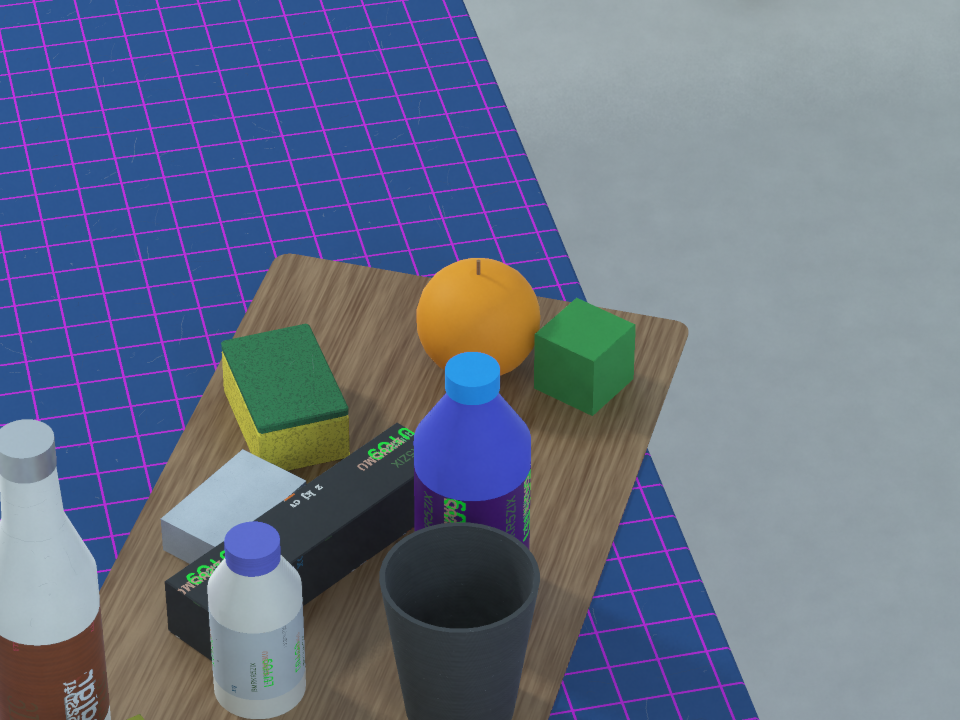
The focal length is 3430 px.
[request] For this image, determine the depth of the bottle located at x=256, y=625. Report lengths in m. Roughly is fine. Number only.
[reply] 1.9
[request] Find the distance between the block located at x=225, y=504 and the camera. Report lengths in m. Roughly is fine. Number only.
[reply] 2.0
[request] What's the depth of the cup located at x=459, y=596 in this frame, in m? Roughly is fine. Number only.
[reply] 1.9
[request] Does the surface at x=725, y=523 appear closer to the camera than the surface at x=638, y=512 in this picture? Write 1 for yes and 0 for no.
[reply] 0
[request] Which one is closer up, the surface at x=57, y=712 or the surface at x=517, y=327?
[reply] surface at x=57, y=712
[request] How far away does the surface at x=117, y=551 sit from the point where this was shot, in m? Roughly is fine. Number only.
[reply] 2.0
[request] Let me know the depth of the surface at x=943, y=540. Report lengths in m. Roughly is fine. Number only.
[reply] 3.4
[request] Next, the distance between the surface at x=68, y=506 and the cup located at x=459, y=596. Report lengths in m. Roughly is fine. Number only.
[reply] 0.3
